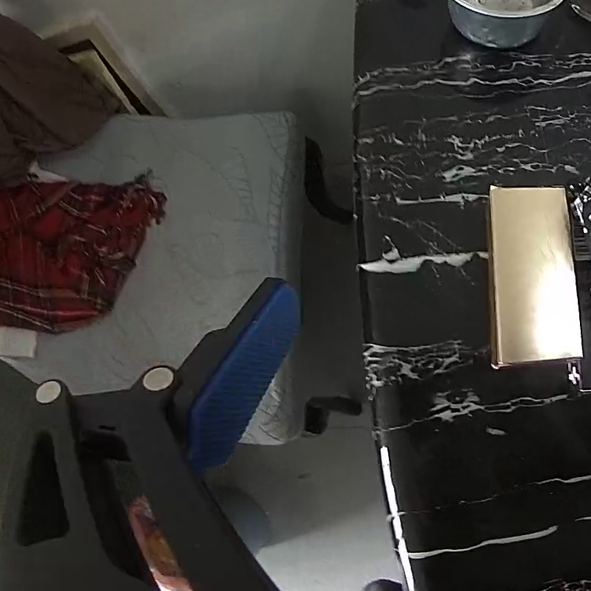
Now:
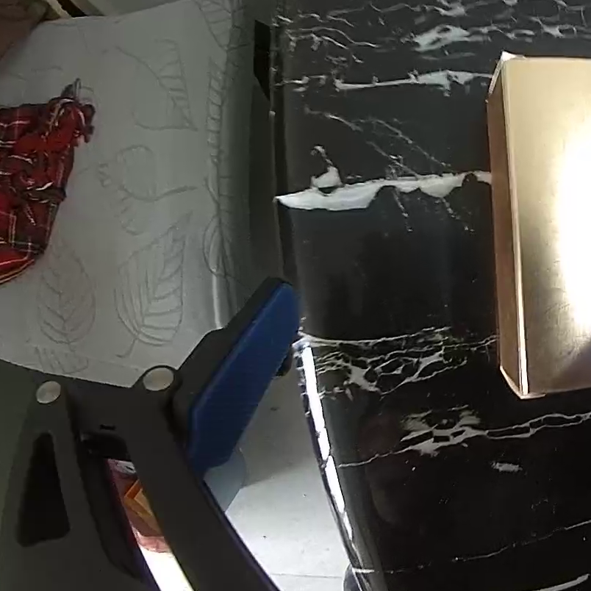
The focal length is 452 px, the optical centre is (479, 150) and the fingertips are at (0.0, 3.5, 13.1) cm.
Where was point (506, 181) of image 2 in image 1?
[492, 258]
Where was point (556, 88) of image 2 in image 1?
[519, 205]
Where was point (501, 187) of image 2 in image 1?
[491, 262]
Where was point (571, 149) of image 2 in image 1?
[527, 240]
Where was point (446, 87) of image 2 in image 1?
[462, 203]
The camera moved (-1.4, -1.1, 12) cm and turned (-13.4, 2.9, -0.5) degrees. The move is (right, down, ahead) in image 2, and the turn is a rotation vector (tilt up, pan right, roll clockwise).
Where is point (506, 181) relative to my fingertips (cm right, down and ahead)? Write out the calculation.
Match in image 1: (492, 258)
Lens distortion: small
With the camera's turn undone = (492, 258) rotated by (13.4, -2.9, 0.5) degrees = (469, 150)
Shift in x = 469 - 506 = -37 px
Pixels from centre = 469 - 479 = -10 px
Depth = (focal length * move right - pixels from centre * move ahead) / shift = (452 * (-1.4) - (-10) * 12) / (-37) = (-632.8 - (-120)) / (-37) = -512.8 / (-37) = 13.9 cm
Right of the camera = (x - centre x) * depth / focal length = (506 - 479) * 13.9 / 452 = 0.8 cm
Down from the camera = (y - centre y) * depth / focal length = (181 - 150) * 13.9 / 452 = 1.0 cm
From the fingertips = (right, down, depth) - fingertips = (0.8, 1.0, 13.9) - (0.0, 3.5, 13.1) = (0.8, -2.5, 0.8) cm
If I closed now, would that point be between the fingertips? no
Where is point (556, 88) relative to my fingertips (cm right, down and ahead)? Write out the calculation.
Match in image 1: (519, 205)
Lens distortion: small
With the camera's turn undone = (519, 205) rotated by (13.4, -2.9, 0.5) degrees = (496, 99)
Shift in x = 496 - 556 = -60 px
Pixels from centre = 496 - 479 = 17 px
Depth = (focal length * move right - pixels from centre * move ahead) / shift = (452 * (-1.4) - 17 * 12) / (-60) = (-632.8 - 204) / (-60) = -836.8 / (-60) = 13.9 cm
Right of the camera = (x - centre x) * depth / focal length = (556 - 479) * 13.9 / 452 = 2.4 cm
Down from the camera = (y - centre y) * depth / focal length = (88 - 150) * 13.9 / 452 = -1.9 cm
From the fingertips = (right, down, depth) - fingertips = (2.4, -1.9, 13.9) - (0.0, 3.5, 13.1) = (2.4, -5.4, 0.8) cm
If I closed now, would that point be between the fingertips? no
